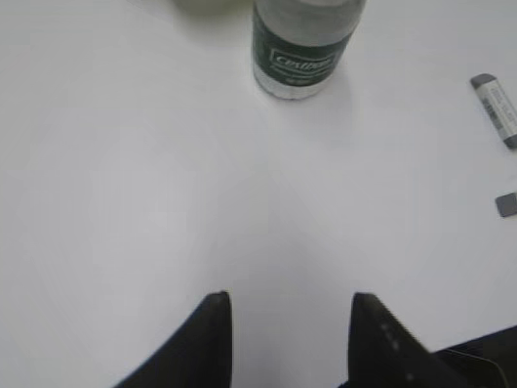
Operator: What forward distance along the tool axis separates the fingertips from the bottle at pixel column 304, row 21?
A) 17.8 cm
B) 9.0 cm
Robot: A
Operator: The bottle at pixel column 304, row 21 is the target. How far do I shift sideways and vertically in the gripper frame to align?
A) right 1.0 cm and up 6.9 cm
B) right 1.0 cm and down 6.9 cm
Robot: A
